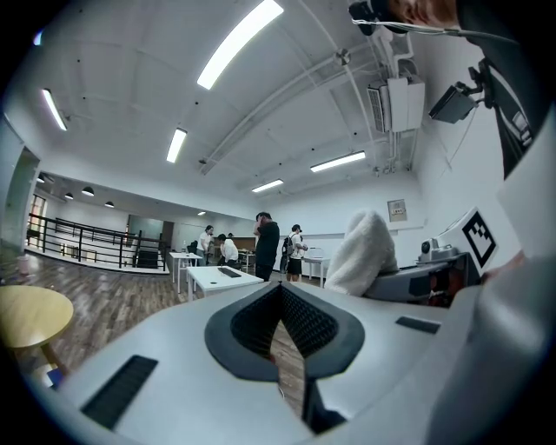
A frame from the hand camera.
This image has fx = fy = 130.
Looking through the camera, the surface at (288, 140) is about 277 cm away.
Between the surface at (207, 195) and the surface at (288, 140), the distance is 319 cm.
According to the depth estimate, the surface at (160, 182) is 301 cm from the camera.
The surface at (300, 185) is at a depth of 442 cm.
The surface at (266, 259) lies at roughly 187 cm from the camera.
